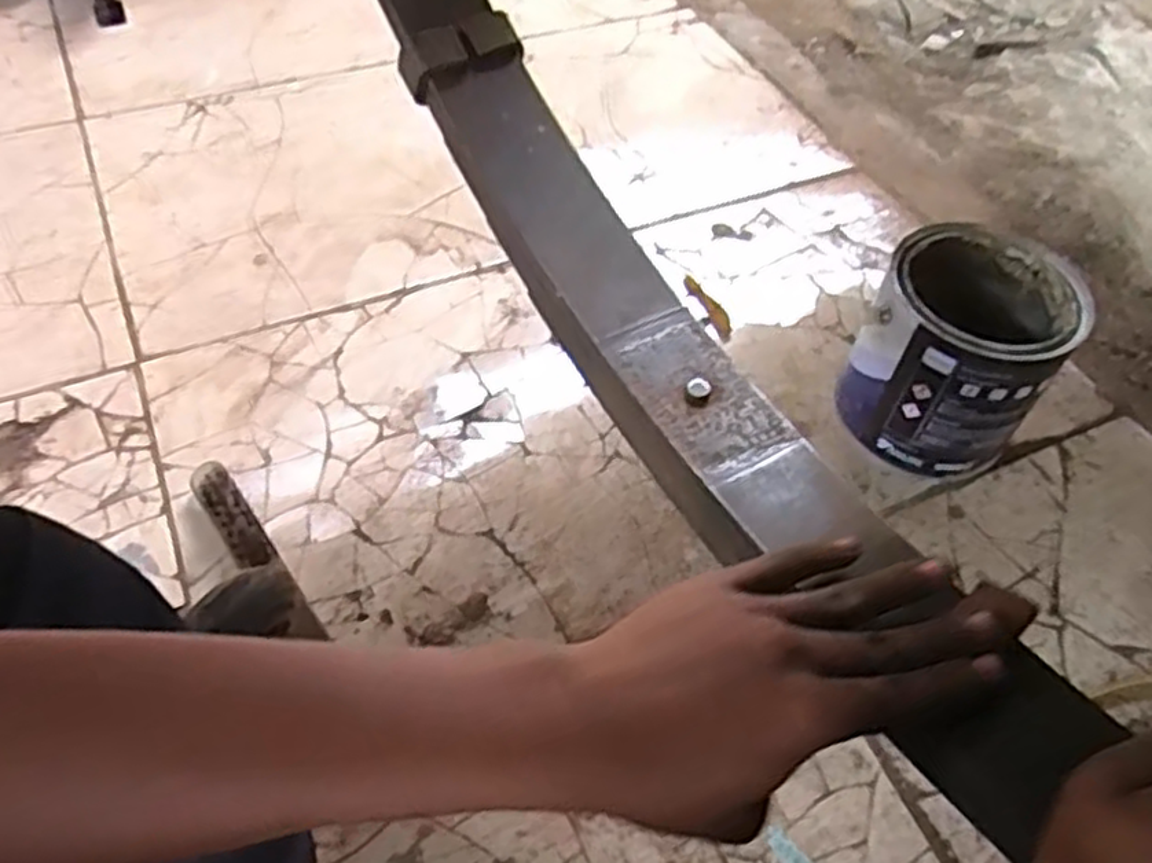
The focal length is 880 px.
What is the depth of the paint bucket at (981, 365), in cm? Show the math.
Edges: (1019, 236), (913, 474)
Actual span: about 22.0 cm
Span in pixels = sqrt((1019 - 913)^2 + (474 - 236)^2) = 261 px
Depth = focal length * actual span / span in pixels = 880 * 22.0 / 261 = 74.2 cm
